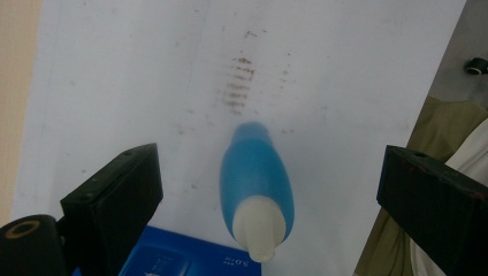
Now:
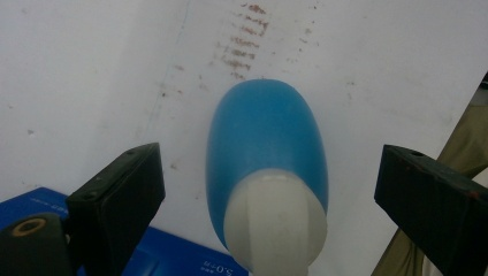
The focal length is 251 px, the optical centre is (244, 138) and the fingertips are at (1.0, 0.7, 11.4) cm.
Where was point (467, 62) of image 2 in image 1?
[414, 81]
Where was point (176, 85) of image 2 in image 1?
[189, 124]
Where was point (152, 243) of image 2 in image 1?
[184, 246]
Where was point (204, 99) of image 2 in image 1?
[212, 133]
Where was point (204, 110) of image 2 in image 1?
[212, 141]
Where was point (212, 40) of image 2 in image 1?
[213, 88]
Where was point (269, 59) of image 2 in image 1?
[258, 97]
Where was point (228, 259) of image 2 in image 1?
[244, 254]
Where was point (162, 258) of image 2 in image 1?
[194, 257]
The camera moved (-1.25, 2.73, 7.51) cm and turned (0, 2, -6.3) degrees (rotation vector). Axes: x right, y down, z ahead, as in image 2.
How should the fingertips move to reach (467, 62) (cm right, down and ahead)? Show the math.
Same point in image 1: (414, 81)
Lens distortion: small
Without the rotation = (414, 81) rotated by (0, -2, 6.3) degrees = (407, 100)
Parallax in x = 407 - 467 = -60 px
Pixels from centre = 407 - 244 = 163 px
Depth = (focal length * move right - pixels from centre * move ahead) / parallax = (251 * (-1.25) - 163 * 7.51) / (-60) = (-313.75 - 1224.13) / (-60) = -1537.88 / (-60) = 25.6 cm
Right of the camera ≈ 23.1 cm
Down from the camera ≈ -7.8 cm
From the fingertips = (right, down, depth) - fingertips = (23.1, -7.8, 25.6) - (1.0, 0.7, 11.4) = (22.1, -8.5, 14.2) cm
Between the fingers? no
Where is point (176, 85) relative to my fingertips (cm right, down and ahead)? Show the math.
Same point in image 1: (189, 124)
Lens distortion: small
Without the rotation = (189, 124) rotated by (0, -2, 6.3) degrees = (182, 117)
Parallax in y = 117 - 85 = 32 px
Pixels from centre = 117 - 138 = -21 px
Depth = (focal length * move down - pixels from centre * move ahead) / parallax = (251 * 2.73 - (-21) * 7.51) / 32 = (685.23 - (-157.71)) / 32 = 842.94 / 32 = 26.3 cm
Right of the camera = (x - centre x) * depth / focal length = (176 - 244) * 26.3 / 251 = -7.1 cm
Down from the camera = (y - centre y) * depth / focal length = (85 - 138) * 26.3 / 251 = -5.6 cm
From the fingertips = (right, down, depth) - fingertips = (-7.1, -5.6, 26.3) - (1.0, 0.7, 11.4) = (-8.1, -6.3, 14.9) cm
Between the fingers? no
